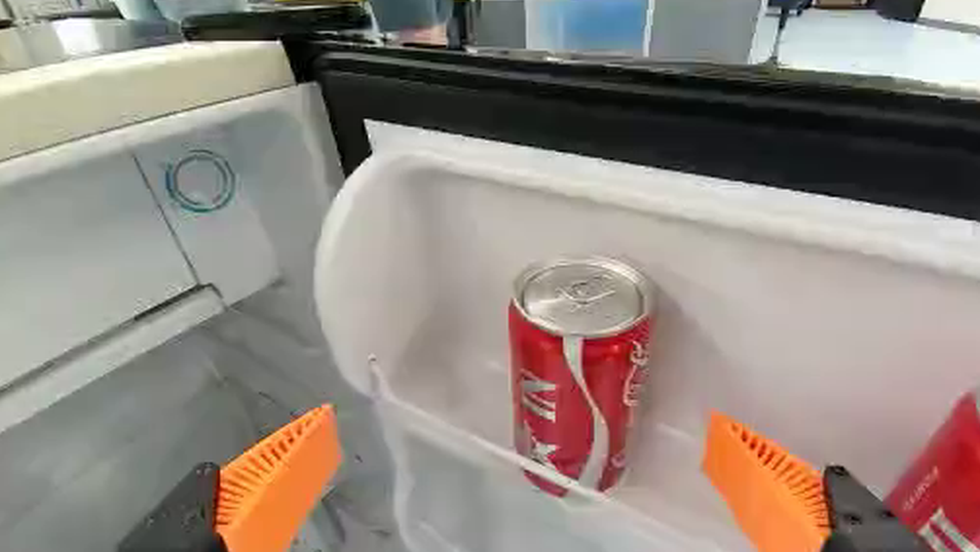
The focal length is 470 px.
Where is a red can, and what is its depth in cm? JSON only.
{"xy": [579, 313], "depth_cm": 17.5}
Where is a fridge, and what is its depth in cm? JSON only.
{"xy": [160, 250], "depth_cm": 29.1}
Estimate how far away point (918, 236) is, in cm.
14.4
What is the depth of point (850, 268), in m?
0.161
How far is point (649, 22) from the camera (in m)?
3.246
